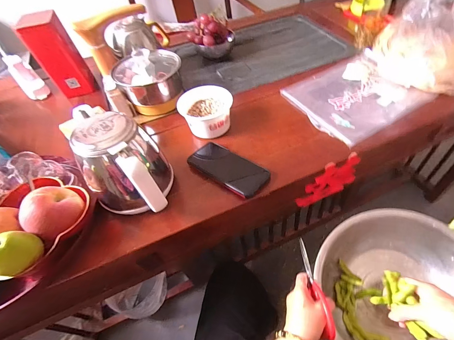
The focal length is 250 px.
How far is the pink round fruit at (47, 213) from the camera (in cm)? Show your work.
Edges: (18, 210), (84, 210)
Physical span ≈ 10.3 cm
Apparent span = 84 − 18 = 66 px
Distance from the camera = focal length × physical span ÷ apparent span = 250 × 10.3 ÷ 66 = 39.0 cm
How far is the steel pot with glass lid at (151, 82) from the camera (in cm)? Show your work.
Edges: (113, 80), (182, 80)
Physical span ≈ 17.2 cm
Apparent span = 182 − 113 = 69 px
Distance from the camera = focal length × physical span ÷ apparent span = 250 × 17.2 ÷ 69 = 62.3 cm
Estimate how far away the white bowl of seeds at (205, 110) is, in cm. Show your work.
Edges: (176, 104), (232, 104)
Physical span ≈ 12.9 cm
Apparent span = 232 − 176 = 56 px
Distance from the camera = focal length × physical span ÷ apparent span = 250 × 12.9 ÷ 56 = 57.6 cm
